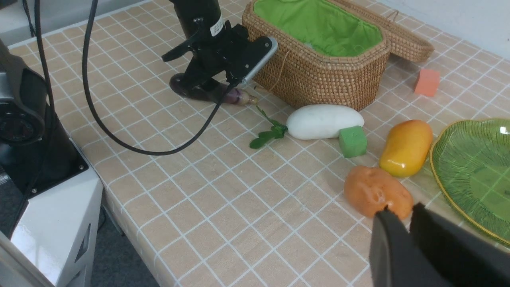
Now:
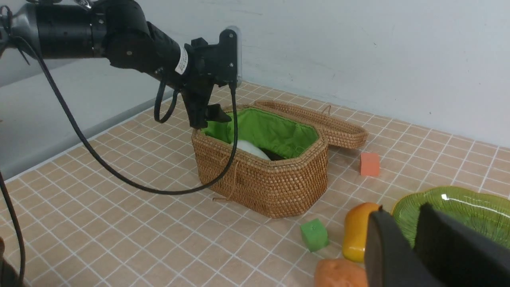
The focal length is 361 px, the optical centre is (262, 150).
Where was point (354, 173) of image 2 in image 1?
[407, 90]
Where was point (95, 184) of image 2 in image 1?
[136, 52]
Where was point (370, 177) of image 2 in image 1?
[424, 96]
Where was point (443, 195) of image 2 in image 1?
[502, 128]
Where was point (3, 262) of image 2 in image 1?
[45, 104]
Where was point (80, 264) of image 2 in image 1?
[117, 124]
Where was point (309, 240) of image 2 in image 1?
[347, 146]
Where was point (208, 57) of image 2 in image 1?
moved
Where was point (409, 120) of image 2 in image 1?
[481, 44]
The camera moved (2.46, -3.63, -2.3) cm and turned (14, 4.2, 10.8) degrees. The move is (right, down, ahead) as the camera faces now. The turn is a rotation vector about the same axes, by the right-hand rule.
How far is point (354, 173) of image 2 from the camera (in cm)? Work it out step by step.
In image 1: (407, 90)
Lens distortion: small
Corrected for the turn = (407, 90) rotated by (-14, -4.2, -10.8) degrees = (370, 156)
Disparity in y = 156 − 173 = -17 px
Pixels from centre = 156 − 150 = 6 px
Depth = (focal length × move down − pixels from centre × move ahead) ÷ disparity = (361 × (-3.63) − 6 × (-2.3)) ÷ (-17) = (-1310.43 − (-13.8)) ÷ (-17) = -1296.63 ÷ (-17) = 76.3 cm
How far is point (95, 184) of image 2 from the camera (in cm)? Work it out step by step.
In image 1: (136, 52)
Lens distortion: small
Corrected for the turn = (136, 52) rotated by (-14, -4.2, -10.8) degrees = (101, 168)
Disparity in y = 168 − 184 = -16 px
Pixels from centre = 168 − 150 = 18 px
Depth = (focal length × move down − pixels from centre × move ahead) ÷ disparity = (361 × (-3.63) − 18 × (-2.3)) ÷ (-16) = (-1310.43 − (-41.4)) ÷ (-16) = -1269.03 ÷ (-16) = 79.3 cm
